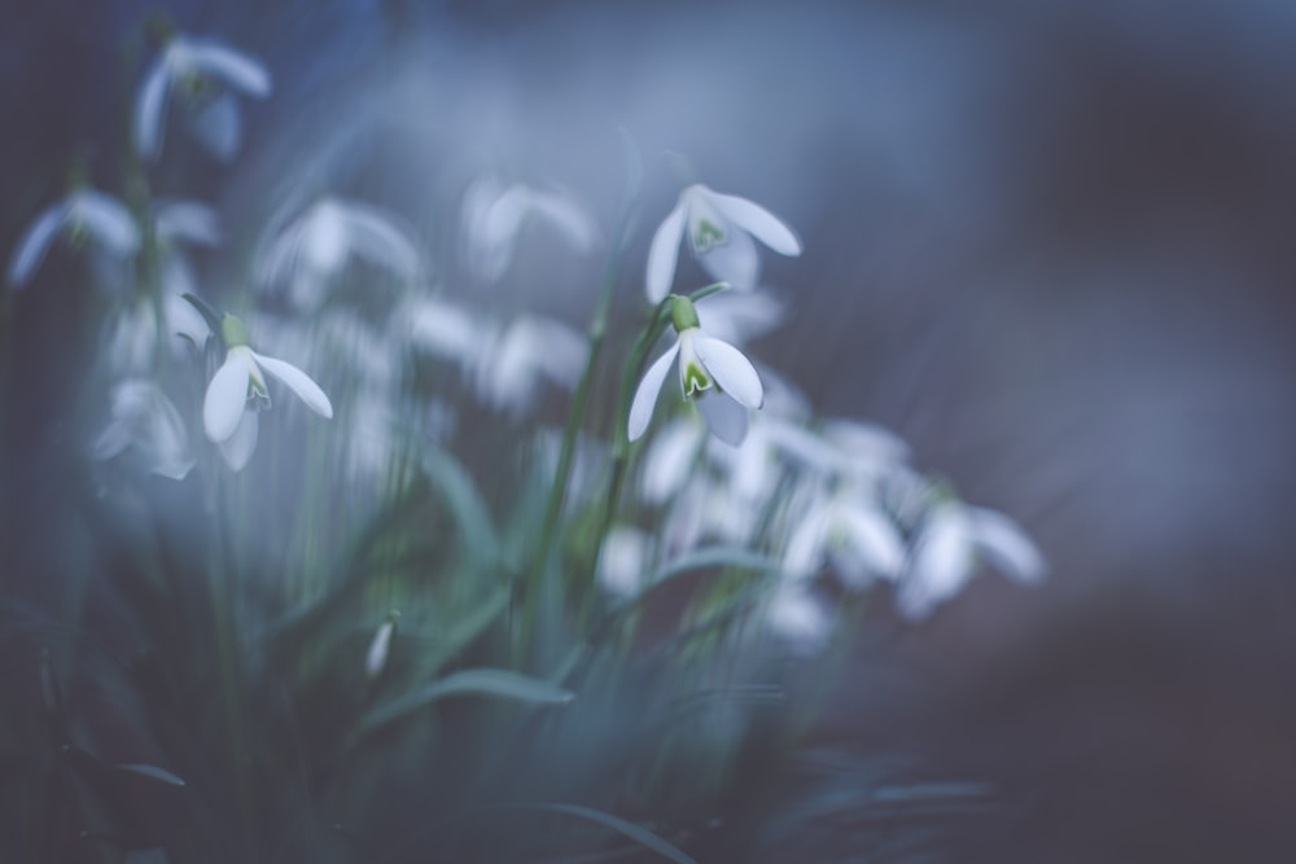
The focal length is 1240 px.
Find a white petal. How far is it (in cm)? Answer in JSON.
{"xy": [664, 254], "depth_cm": 21.2}
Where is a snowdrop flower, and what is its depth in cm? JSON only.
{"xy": [335, 248], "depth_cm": 25.7}
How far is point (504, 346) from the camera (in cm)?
31.7
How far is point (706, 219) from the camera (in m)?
0.214
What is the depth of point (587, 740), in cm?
23.1
